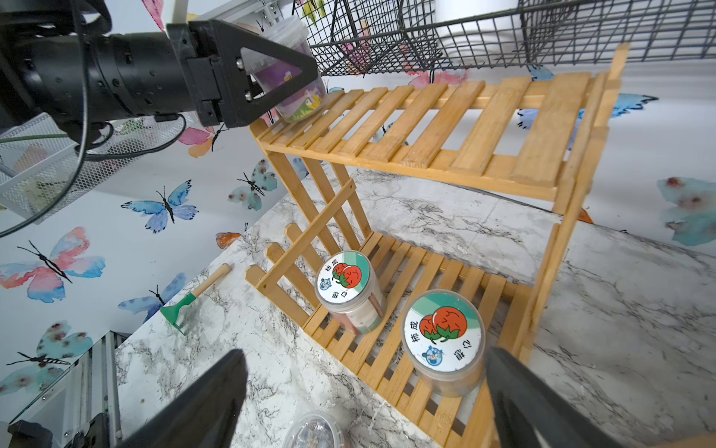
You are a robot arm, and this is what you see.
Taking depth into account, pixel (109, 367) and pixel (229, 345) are 28.7 cm apart.
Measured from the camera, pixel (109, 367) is 51.4 cm away.
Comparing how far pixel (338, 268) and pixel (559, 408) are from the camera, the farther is pixel (338, 268).
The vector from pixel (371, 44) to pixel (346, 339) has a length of 36.6 cm.
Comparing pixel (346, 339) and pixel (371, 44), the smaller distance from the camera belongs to pixel (371, 44).
